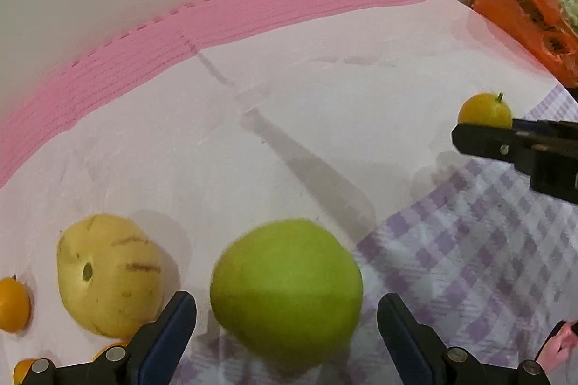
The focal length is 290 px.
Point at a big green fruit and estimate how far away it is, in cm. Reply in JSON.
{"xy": [285, 291], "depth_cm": 10.5}
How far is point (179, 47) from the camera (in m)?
0.26
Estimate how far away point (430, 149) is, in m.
0.20
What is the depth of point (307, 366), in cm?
13.8
